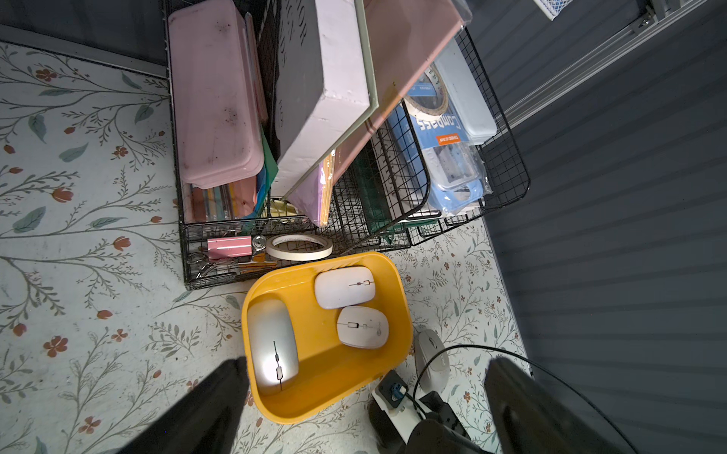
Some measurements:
- the grey mouse near 273,349 distance from fingertips: 270 millimetres
